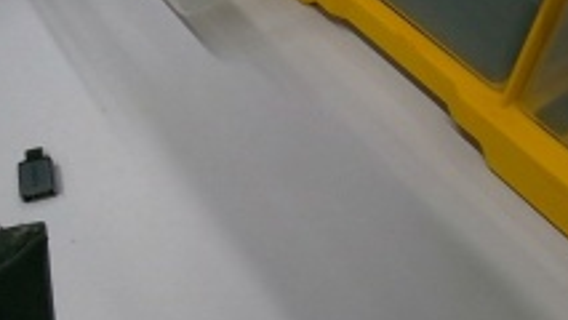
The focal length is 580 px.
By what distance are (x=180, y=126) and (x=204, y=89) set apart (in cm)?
2.7

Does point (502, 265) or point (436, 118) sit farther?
point (436, 118)

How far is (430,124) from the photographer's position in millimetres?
277

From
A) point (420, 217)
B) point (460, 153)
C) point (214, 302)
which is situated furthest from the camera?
point (460, 153)

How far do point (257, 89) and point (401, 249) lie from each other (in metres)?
0.109

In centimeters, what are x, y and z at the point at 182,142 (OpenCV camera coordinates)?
(-4.6, -0.8, 26.7)

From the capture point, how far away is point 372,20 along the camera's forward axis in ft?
0.963

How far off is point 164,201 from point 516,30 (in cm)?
15.9

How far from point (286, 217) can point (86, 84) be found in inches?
5.00

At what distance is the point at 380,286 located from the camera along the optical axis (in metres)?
0.221

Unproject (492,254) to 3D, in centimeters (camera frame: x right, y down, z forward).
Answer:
(8.3, 3.8, 23.1)

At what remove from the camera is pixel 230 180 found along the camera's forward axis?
254 millimetres

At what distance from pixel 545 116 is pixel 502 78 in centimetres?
2.4

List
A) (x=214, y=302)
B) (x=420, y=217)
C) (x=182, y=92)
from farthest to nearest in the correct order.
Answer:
(x=182, y=92), (x=420, y=217), (x=214, y=302)

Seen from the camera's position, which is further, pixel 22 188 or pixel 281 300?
pixel 22 188

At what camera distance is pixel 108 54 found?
1.000 ft

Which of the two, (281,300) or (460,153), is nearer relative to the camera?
(281,300)

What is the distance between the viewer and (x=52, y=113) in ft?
0.911

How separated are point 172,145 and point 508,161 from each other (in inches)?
5.81

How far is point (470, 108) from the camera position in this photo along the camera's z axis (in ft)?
0.837

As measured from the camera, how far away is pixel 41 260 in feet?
0.273

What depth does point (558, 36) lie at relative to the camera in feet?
0.720

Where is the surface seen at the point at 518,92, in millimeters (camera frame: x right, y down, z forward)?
(98, -28, 246)
